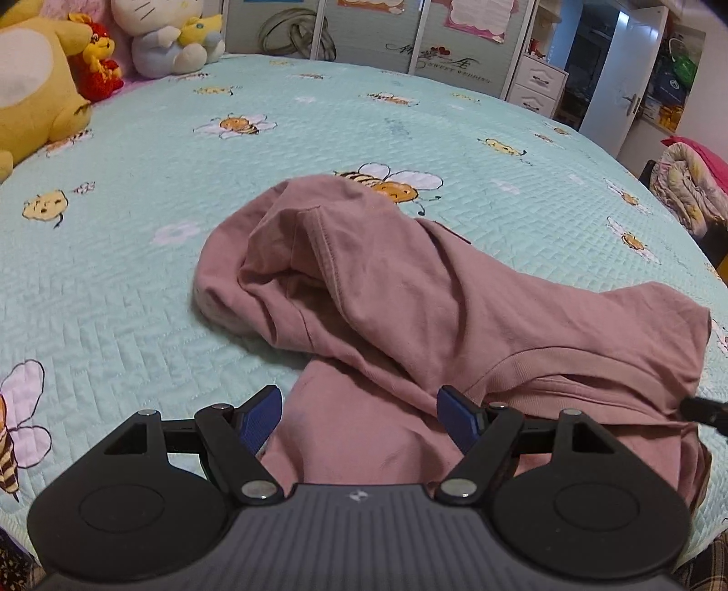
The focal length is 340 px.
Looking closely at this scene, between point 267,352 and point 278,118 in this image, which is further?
point 278,118

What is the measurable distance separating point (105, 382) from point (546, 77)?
9.190 feet

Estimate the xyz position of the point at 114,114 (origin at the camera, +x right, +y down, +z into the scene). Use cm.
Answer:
(-58.1, -46.0, 54.9)

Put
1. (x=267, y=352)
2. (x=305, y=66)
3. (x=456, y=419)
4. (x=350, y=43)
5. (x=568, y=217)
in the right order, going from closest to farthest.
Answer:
(x=456, y=419) → (x=267, y=352) → (x=568, y=217) → (x=305, y=66) → (x=350, y=43)

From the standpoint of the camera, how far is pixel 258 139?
0.476 m

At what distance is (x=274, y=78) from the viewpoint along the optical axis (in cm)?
82.5

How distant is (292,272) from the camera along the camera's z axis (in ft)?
0.768

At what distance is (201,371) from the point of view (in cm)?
20.9

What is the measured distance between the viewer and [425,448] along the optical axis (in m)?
0.175

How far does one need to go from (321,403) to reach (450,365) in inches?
3.02

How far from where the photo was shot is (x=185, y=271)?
0.875 feet

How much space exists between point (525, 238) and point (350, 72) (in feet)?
3.401

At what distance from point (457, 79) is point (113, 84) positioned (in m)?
2.124

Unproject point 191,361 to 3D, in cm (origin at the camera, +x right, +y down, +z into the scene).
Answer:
(-11.5, 3.8, 21.2)

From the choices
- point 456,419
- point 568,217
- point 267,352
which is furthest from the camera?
point 568,217

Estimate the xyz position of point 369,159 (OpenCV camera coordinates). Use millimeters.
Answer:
(17, -222, 475)

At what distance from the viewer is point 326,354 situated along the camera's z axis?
8.21 inches

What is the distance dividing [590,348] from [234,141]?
533 millimetres

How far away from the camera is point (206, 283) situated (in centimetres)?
22.8

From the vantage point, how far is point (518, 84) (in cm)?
184.8

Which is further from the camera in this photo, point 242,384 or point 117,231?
point 117,231

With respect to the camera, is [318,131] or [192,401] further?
[318,131]

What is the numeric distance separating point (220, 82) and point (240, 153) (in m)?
0.577
